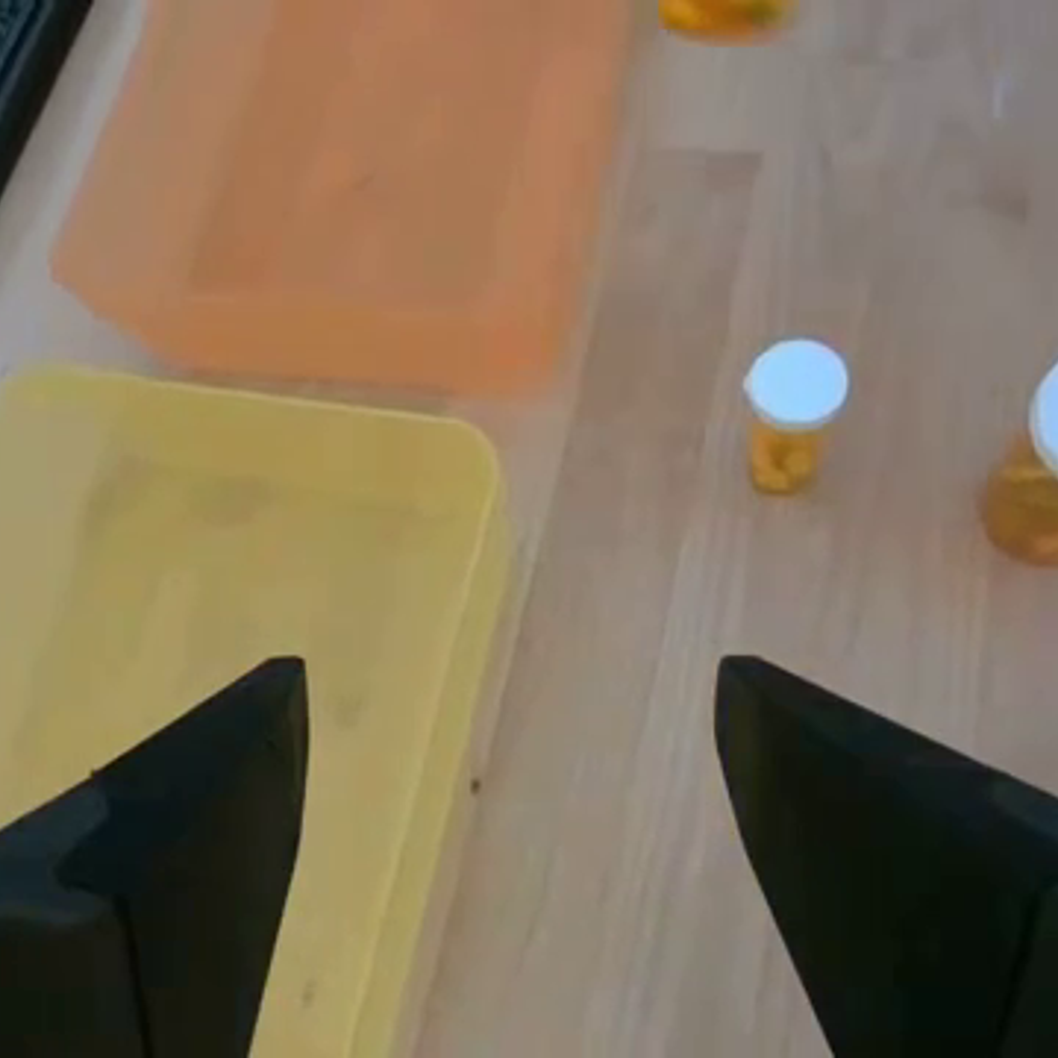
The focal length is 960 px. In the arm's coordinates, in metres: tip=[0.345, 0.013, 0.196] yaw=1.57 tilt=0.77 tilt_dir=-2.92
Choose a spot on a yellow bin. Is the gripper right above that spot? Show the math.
Yellow bin: pixel (245, 589)
Where the gripper would land: (608, 847)
Error right in the image ≈ -0.127 m
Error up in the image ≈ 0.095 m
Image right, in the arm's axes = (cos(yaw), sin(yaw)) = (cos(1.57), sin(1.57)) = (0.001, 1.000)
Image up, in the arm's axes = (-sin(yaw), cos(yaw)) = (-1.000, 0.001)
Move = error right · image right + error up · image up = -0.127 · (0.001, 1.000) + 0.095 · (-1.000, 0.001) = (-0.095, -0.127) m
Target = tip + move = (0.345, 0.013) + (-0.095, -0.127) = (0.250, -0.114) m
Distance to move = √((-0.095)² + (-0.127)²) = 0.159 m
Lined up (within 0.02 m)? 0.159 ≥ 0.02, so no
